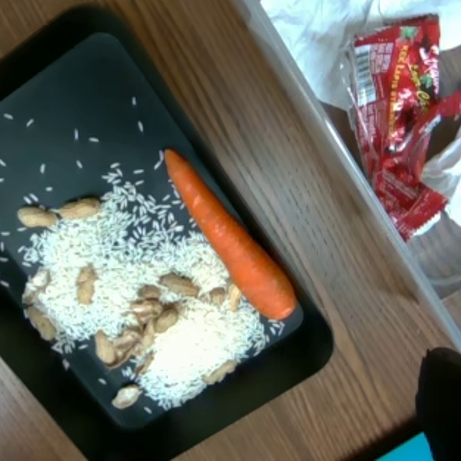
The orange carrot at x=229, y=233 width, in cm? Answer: 2.3 centimetres.
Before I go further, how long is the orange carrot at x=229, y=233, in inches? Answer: 4.9 inches.
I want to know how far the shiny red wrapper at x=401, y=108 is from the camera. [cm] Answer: 29.4 centimetres.
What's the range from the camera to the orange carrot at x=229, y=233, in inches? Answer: 12.4 inches.
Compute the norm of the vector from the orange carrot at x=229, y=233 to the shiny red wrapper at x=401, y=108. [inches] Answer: 5.2 inches.
